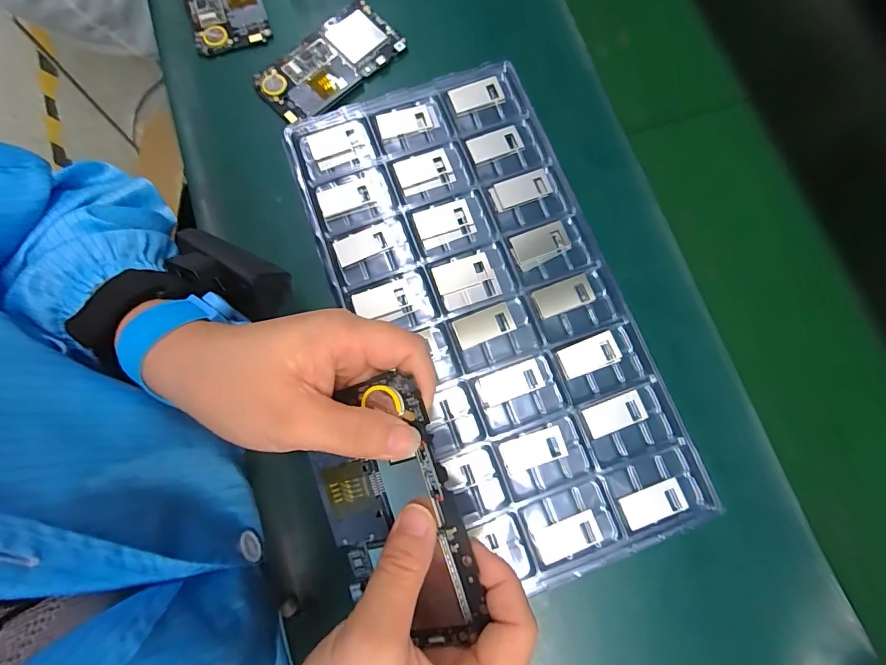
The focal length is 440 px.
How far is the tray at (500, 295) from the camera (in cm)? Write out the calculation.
Edge pixels: (384, 97), (608, 563)
True size ≈ 38.8 cm
Apparent size = √((608 − 384)² + (563 − 97)²) = 517 px
Depth = focal length × true size ÷ apparent size = 440 × 38.8 ÷ 517 = 33.0 cm
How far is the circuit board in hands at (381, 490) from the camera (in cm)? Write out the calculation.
Edge pixels: (353, 385), (441, 646)
True size ≈ 12.9 cm
Apparent size = √((441 − 353)² + (646 − 385)²) = 275 px
Depth = focal length × true size ÷ apparent size = 440 × 12.9 ÷ 275 = 20.6 cm
